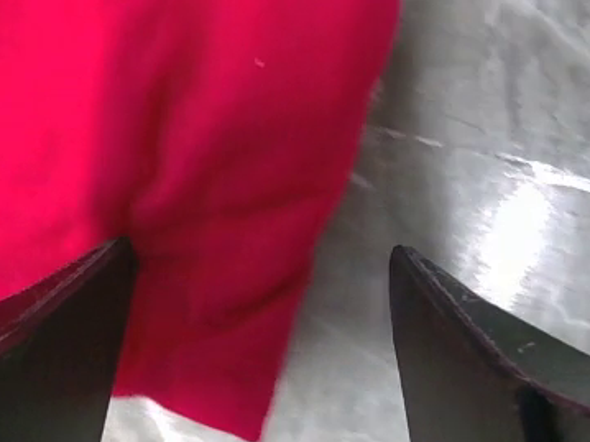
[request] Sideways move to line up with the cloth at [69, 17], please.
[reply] Left 4.0 cm
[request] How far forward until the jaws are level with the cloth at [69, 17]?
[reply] 3.1 cm
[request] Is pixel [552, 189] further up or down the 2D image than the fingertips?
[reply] Up
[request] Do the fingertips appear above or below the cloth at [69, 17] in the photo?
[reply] Below
